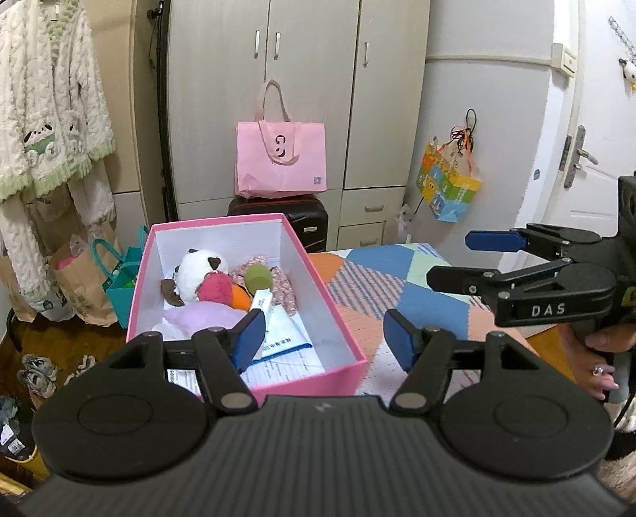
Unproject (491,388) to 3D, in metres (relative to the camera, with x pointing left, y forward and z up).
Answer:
(-0.042, 0.058, -0.035)

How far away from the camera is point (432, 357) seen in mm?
79

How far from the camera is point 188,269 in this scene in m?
0.388

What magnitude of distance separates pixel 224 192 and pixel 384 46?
0.891 m

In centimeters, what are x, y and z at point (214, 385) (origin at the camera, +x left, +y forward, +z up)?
(2.7, 6.5, -3.5)

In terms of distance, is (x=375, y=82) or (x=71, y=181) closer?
(x=71, y=181)

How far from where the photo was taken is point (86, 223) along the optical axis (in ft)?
3.033

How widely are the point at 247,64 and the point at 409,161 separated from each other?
2.819 ft

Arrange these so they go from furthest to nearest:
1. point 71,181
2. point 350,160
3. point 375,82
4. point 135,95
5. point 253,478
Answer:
point 350,160
point 375,82
point 135,95
point 71,181
point 253,478

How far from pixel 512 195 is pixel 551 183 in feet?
0.526

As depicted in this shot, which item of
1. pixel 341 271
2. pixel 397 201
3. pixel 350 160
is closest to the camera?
pixel 341 271

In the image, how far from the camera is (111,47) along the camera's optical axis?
2.357ft

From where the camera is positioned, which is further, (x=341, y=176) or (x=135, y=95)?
(x=341, y=176)

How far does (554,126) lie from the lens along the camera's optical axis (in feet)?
2.128

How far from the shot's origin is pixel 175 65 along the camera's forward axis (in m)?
0.801

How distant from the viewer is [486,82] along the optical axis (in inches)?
32.63

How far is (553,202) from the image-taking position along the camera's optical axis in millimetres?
775

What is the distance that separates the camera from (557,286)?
130 mm

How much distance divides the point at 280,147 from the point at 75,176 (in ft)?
2.455

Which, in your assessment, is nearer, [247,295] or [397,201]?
[247,295]

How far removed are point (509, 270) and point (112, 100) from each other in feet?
5.365

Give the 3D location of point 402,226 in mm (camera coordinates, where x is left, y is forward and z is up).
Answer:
(-391, 1398, 89)

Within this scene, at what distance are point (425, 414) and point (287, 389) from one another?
180mm
